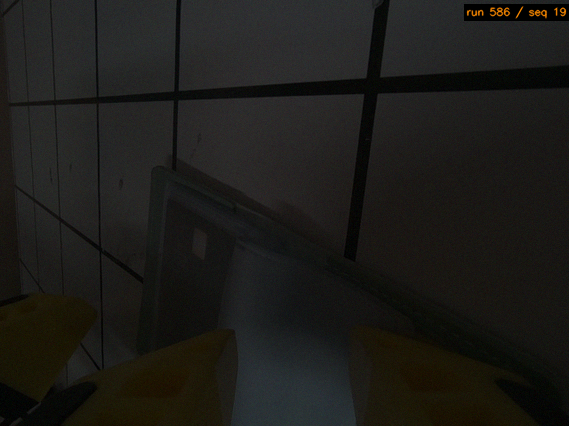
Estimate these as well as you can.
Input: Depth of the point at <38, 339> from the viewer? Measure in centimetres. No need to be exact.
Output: 18 cm
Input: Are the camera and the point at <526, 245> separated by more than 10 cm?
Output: Nope
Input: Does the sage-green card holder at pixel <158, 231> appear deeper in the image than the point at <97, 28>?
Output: Nope
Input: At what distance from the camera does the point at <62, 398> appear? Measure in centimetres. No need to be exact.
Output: 6 cm
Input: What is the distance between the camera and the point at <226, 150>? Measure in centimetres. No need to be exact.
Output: 14 cm
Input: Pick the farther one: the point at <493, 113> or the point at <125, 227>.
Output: The point at <125, 227>
